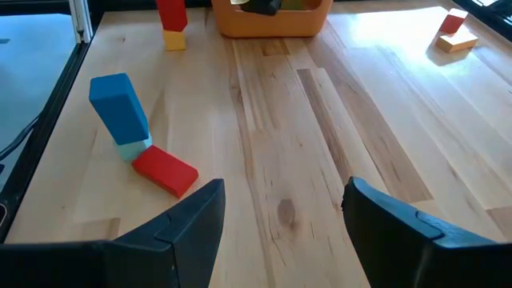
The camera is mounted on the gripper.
Q: Ranking the objects by how close they appear to the image's bottom edge, closest first, does the yellow-orange block located at x=173, y=37 rank above the pale teal block located at x=129, y=150?
A: No
Q: In normalised coordinates running from -1 at the left edge to +1 at the right edge, is the pale teal block located at x=129, y=150's horizontal coordinate positive or negative?
A: Negative
Q: With depth measured from the camera, does `depth(the yellow-orange block located at x=173, y=37) < depth(the blue block located at x=113, y=97)` hold?
A: No
Q: Where would the blue block located at x=113, y=97 land, bottom or top, once the image is given a quarter-turn clockwise?
A: Top
Q: If pixel size alone were used to judge real size, would that method overestimate or underestimate the yellow-orange block located at x=173, y=37 relative to the blue block located at x=113, y=97?
A: Underestimate
